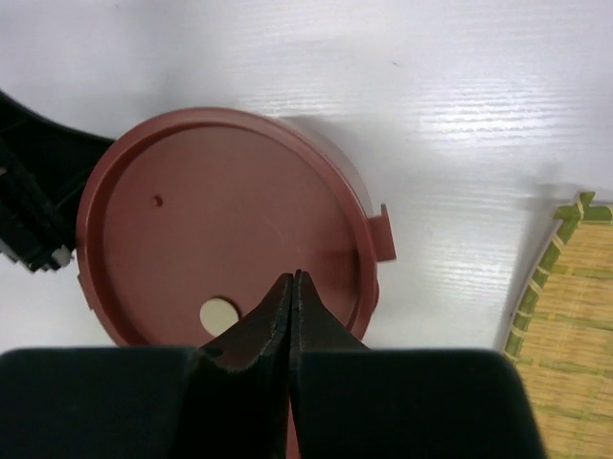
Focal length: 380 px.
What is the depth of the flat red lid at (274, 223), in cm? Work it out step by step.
Physical size ≈ 14.9 cm
Endpoints: (76, 232), (388, 219)
Apparent size = sqrt((388 - 76)^2 + (232 - 219)^2) = 312 px
Distance from the camera = focal length * physical size / apparent size = 380 * 14.9 / 312 = 18.1 cm
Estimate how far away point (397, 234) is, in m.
0.254
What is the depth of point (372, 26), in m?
0.224
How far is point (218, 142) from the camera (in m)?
0.167
